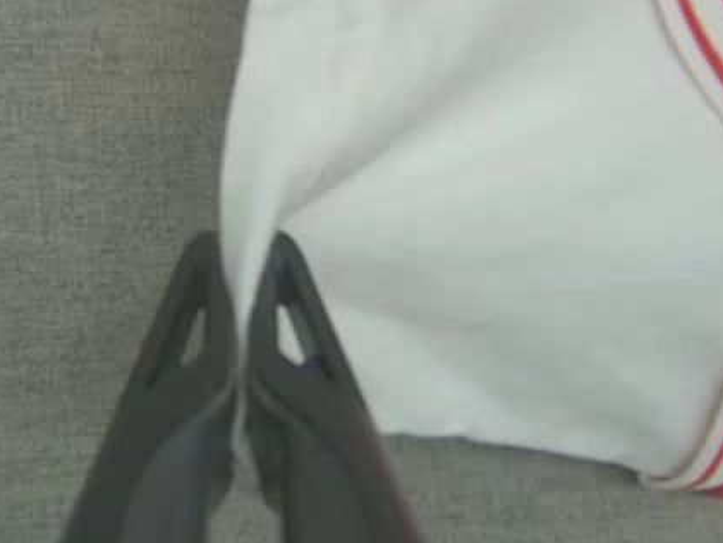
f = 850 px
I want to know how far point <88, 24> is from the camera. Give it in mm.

152 mm

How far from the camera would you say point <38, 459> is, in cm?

14.2 cm

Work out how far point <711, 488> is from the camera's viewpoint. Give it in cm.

18.3 cm

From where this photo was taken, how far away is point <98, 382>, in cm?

14.7 cm

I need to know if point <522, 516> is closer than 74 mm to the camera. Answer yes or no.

No

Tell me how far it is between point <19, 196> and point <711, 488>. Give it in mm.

147 mm

